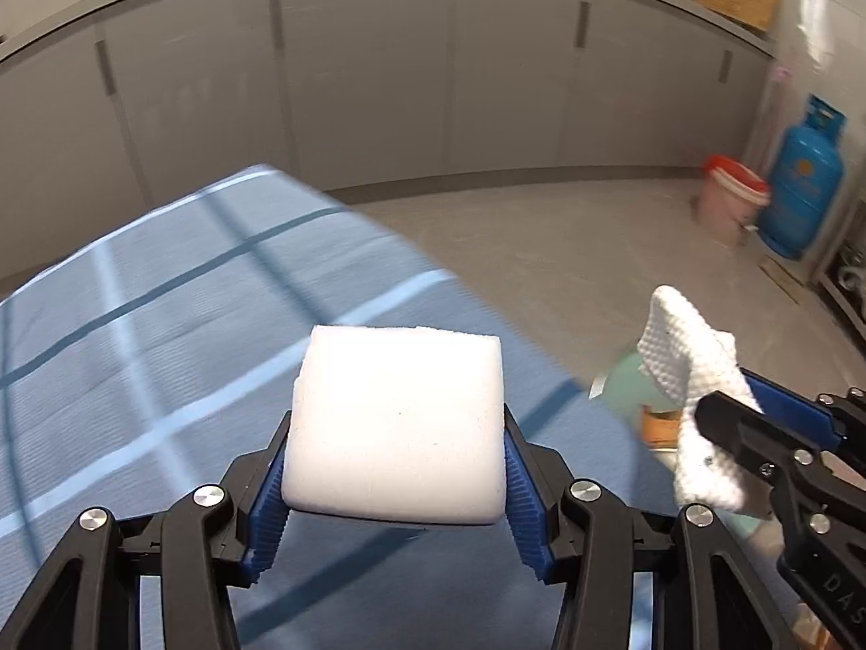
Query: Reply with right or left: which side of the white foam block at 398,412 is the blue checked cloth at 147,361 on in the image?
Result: Left.
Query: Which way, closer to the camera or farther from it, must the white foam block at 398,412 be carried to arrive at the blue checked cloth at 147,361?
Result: Farther.
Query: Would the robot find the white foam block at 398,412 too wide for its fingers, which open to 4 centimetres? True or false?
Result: True.
